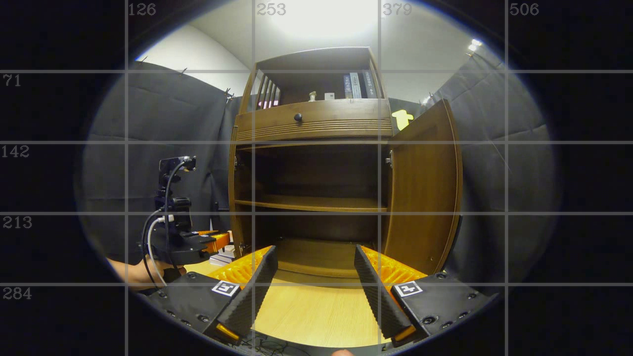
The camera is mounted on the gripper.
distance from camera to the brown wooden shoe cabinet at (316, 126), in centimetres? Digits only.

45.9

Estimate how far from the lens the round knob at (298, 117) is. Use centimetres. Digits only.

45.6

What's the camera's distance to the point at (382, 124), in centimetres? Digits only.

41.5

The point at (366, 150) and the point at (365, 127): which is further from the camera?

point at (366, 150)

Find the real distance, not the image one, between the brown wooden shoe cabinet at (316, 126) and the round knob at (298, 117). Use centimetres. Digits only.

6.6

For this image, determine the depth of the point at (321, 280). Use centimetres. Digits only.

54.5

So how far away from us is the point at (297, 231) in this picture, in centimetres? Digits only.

91.9

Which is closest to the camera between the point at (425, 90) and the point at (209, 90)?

point at (209, 90)

